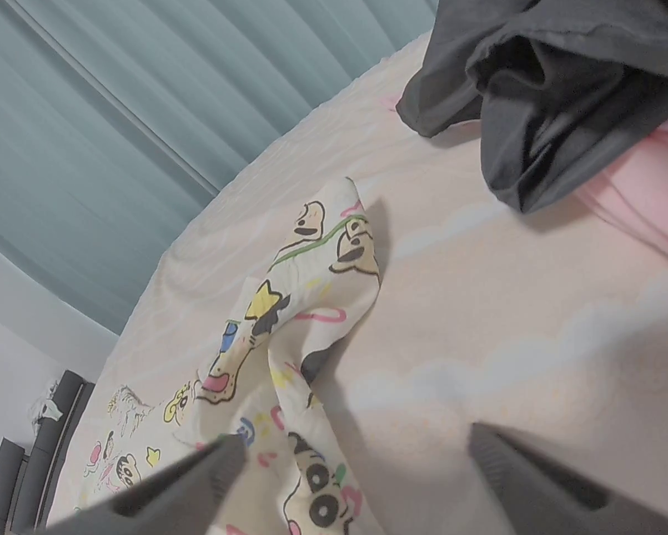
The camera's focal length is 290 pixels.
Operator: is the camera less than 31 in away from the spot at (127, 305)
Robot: No.
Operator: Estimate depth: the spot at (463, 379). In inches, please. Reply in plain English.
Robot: Close to 3.3 in.
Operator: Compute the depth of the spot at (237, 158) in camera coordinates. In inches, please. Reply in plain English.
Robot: I'd estimate 47.7 in.
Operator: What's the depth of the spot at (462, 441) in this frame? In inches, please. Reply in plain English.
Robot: It's 2.8 in away.
